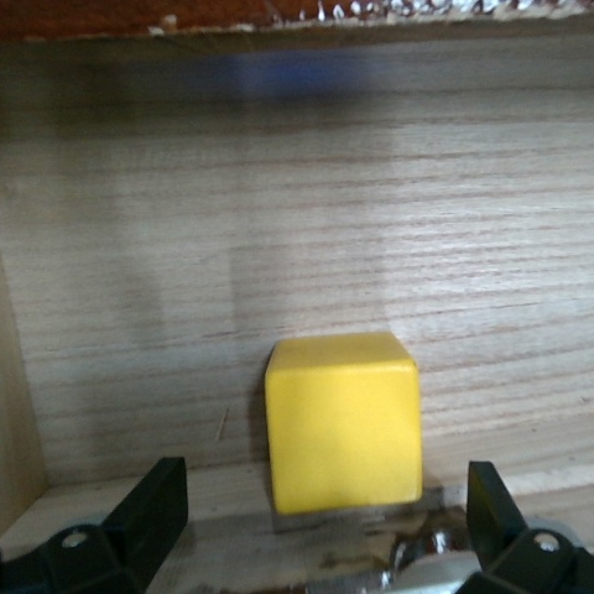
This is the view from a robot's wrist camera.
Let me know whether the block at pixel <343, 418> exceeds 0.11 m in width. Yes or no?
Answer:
no
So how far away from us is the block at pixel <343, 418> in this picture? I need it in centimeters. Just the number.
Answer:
14.9
